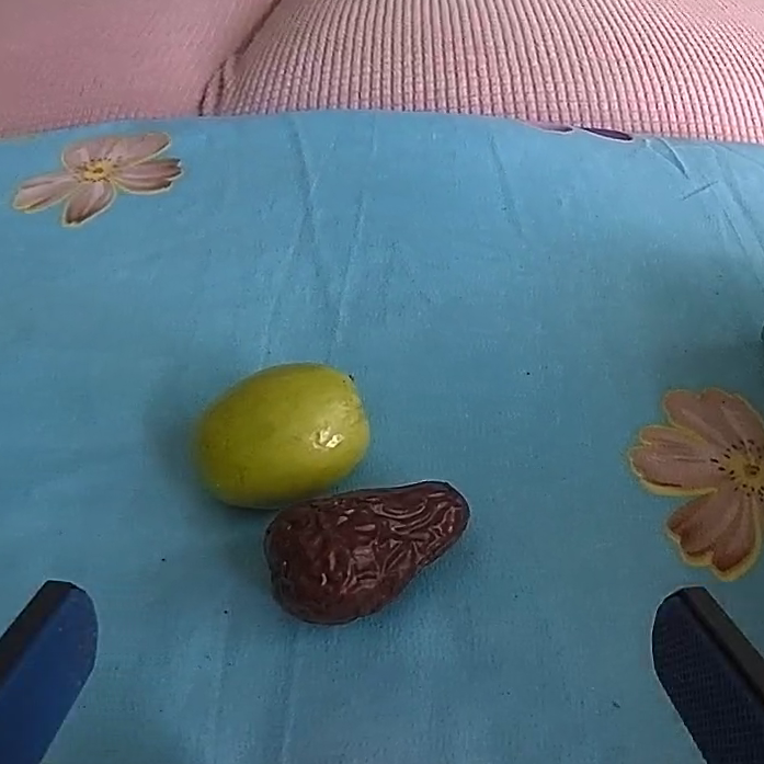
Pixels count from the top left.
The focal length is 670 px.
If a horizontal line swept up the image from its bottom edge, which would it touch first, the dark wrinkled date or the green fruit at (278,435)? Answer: the dark wrinkled date
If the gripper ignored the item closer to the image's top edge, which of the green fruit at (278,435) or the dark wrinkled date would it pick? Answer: the dark wrinkled date
